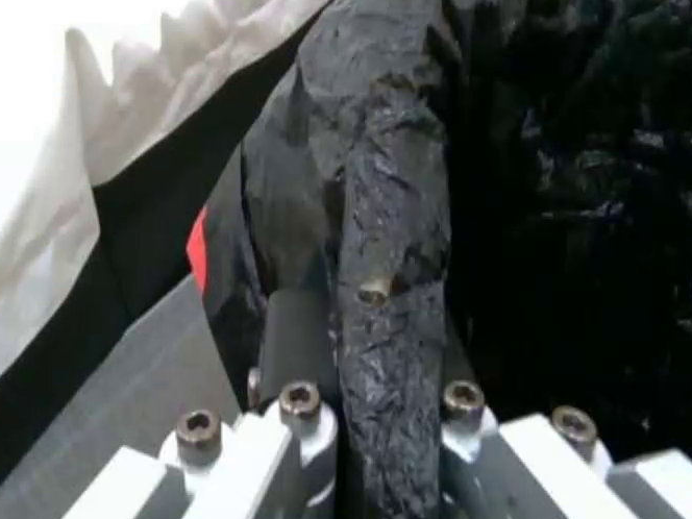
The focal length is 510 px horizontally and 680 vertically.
[request] In this image, is point [541, 116] over 0.1 m away from the camera? Return a boolean.
[reply] true
[request] As seen in the photo, which lies farther from the camera: point [283, 367] or point [207, 114]?
[reply] point [207, 114]
[request] How far are point [541, 116] and point [222, 330] from each other? Give it in m.
[reply] 0.114 m
